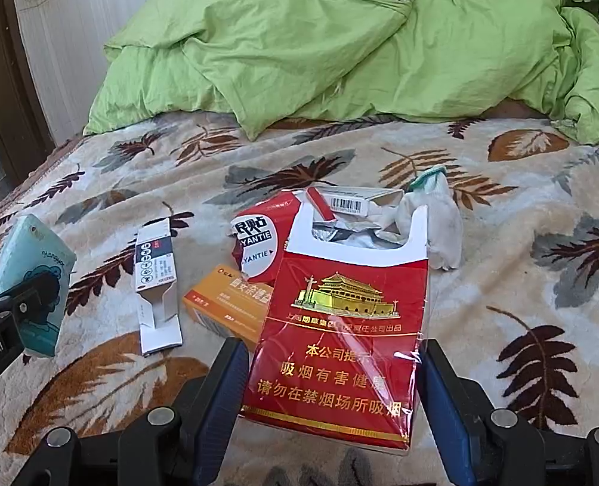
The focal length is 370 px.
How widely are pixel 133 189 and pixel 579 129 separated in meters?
0.65

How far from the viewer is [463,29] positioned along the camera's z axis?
1.619ft

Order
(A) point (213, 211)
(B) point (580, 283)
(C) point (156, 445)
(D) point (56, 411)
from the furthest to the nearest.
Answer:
1. (A) point (213, 211)
2. (B) point (580, 283)
3. (D) point (56, 411)
4. (C) point (156, 445)

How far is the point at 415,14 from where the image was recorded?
20.70 inches

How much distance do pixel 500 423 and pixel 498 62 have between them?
584 millimetres

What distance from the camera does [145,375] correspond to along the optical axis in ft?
0.76

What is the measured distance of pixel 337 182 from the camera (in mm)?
413

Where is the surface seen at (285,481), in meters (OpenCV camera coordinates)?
(-0.010, 0.125, 0.163)

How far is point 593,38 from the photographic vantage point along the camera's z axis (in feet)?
1.32

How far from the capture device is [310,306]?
0.12 metres

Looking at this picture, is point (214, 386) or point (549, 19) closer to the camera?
point (214, 386)

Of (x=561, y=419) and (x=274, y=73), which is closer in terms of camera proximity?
(x=561, y=419)

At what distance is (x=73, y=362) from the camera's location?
244 mm

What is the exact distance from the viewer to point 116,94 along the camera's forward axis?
0.66m

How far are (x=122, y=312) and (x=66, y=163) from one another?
1.714 ft

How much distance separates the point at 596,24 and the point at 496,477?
74.8 centimetres

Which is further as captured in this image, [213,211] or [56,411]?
[213,211]

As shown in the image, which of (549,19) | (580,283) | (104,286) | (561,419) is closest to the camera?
(561,419)

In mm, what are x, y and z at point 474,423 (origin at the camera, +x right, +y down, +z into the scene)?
(38, 41, 68)

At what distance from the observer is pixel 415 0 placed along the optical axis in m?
0.53

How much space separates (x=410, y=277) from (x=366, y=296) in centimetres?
1.6

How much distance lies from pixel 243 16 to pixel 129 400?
57.9cm

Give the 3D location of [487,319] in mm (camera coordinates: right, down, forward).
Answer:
(131, 54, 229)
